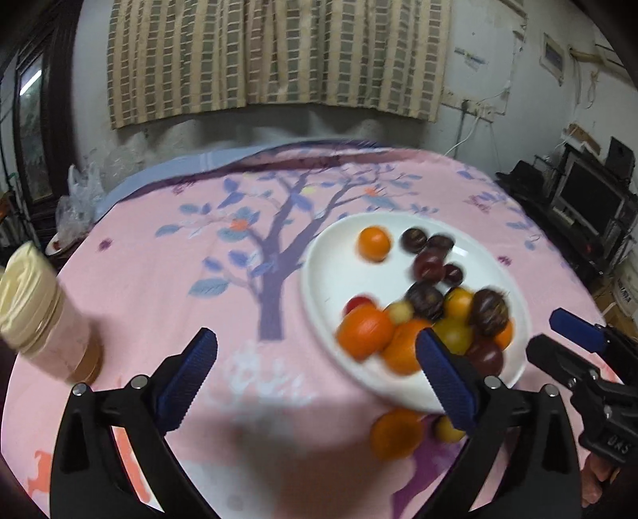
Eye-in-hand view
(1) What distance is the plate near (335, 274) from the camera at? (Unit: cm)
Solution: That's 25.0 cm.
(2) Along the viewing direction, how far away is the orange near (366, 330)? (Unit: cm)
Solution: It's about 15.3 cm away.
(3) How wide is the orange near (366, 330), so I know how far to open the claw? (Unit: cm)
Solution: The orange near (366, 330): about 3.7 cm.
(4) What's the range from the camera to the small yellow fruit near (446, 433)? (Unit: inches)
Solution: I'd say 5.0 in.
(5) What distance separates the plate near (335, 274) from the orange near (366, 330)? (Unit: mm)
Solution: Best guess: 103 mm.
